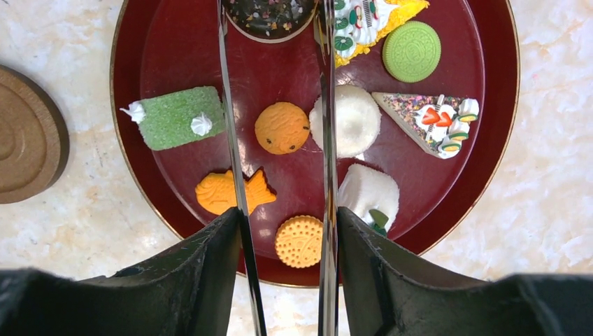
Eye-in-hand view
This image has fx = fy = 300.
- If the gripper were to line up with the orange fish, would it shift left or right?
- Left.
- The chocolate tart: left or right of the hand?
- Left.
- Check whether the wooden saucer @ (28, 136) sits less than 16 cm away from the jaw tips.
- No.
- Which one is the hand closer to, the red tray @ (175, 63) or the yellow wedge?
- The yellow wedge.
- Camera-to-orange fish range?
- 24.1 cm.
